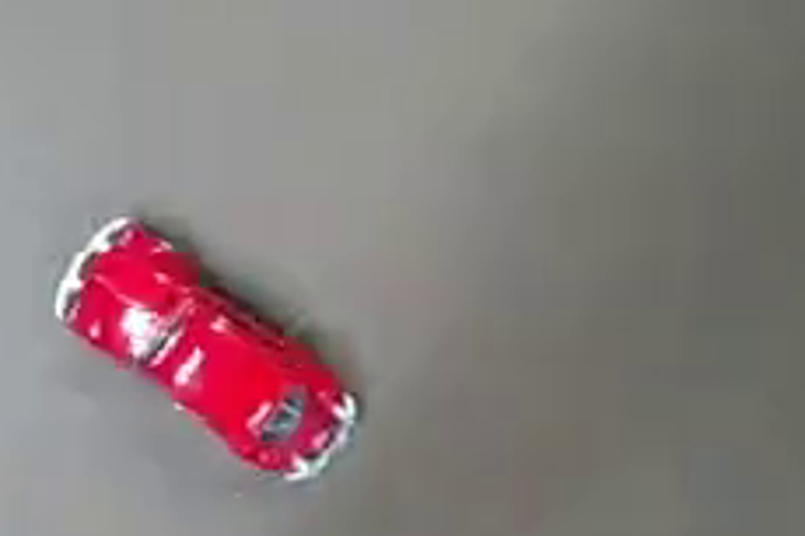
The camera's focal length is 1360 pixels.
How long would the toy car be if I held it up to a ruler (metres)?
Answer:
0.117 m
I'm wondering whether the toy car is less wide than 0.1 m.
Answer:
yes
